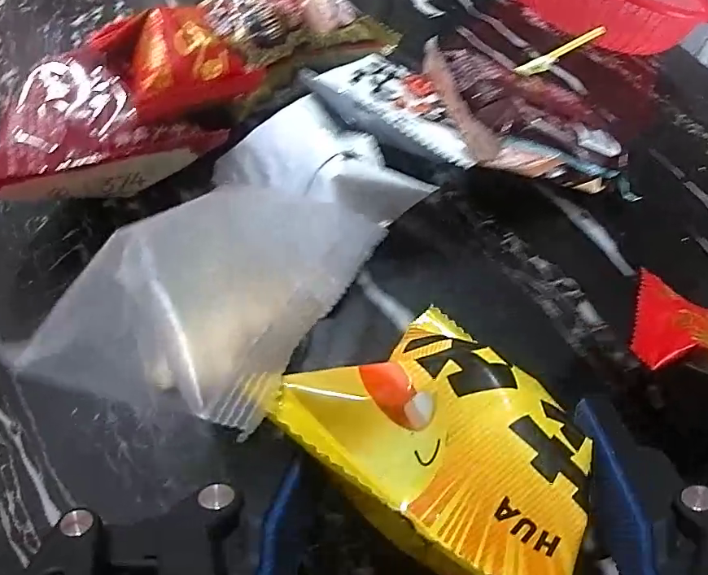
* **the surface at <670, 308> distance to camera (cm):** 12.9
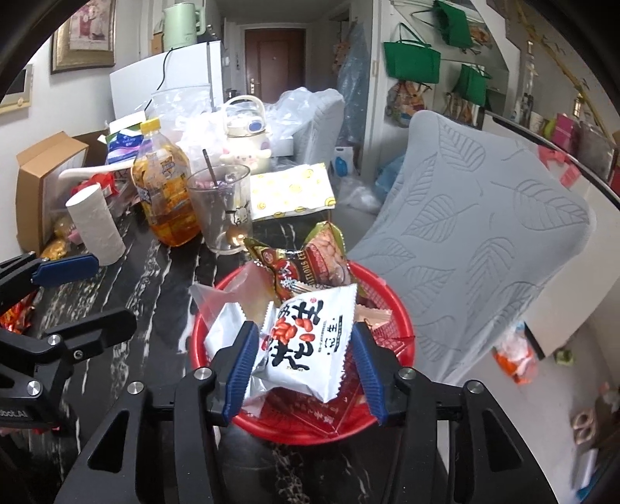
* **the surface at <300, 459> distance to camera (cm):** 14.6
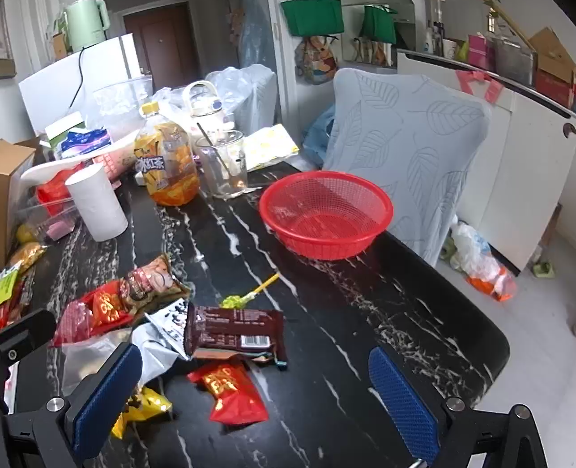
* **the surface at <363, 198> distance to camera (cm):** 40.4
